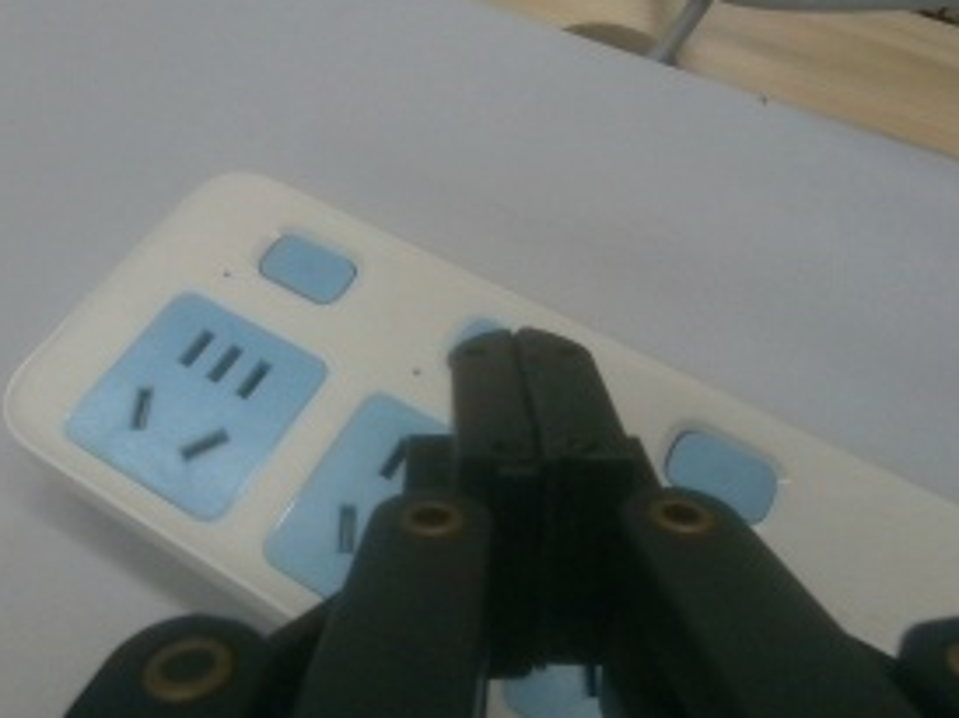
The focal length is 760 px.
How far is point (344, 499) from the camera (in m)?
0.124
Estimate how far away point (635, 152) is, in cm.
20.9
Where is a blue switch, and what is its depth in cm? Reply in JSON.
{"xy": [302, 264], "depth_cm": 14.8}
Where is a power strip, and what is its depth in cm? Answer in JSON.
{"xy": [222, 394], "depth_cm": 13.3}
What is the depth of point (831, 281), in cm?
18.9
